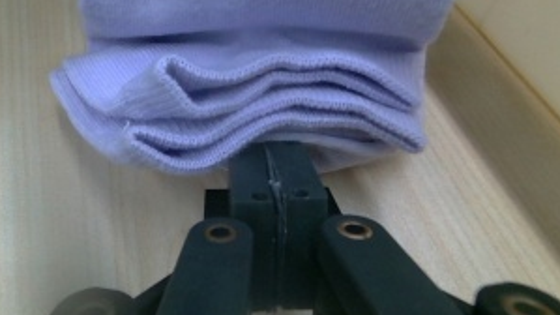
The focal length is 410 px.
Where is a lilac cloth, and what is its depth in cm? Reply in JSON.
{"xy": [266, 53], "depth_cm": 8.4}
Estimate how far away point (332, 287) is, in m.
0.066
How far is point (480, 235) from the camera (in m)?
0.105
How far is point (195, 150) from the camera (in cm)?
8.6
